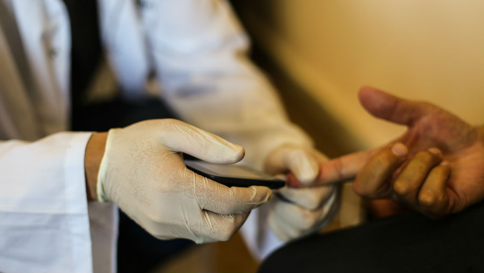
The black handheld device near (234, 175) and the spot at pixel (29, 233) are 17.9cm apart.
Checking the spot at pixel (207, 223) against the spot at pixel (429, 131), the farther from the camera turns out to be the spot at pixel (429, 131).
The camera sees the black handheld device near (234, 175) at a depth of 39.2cm.
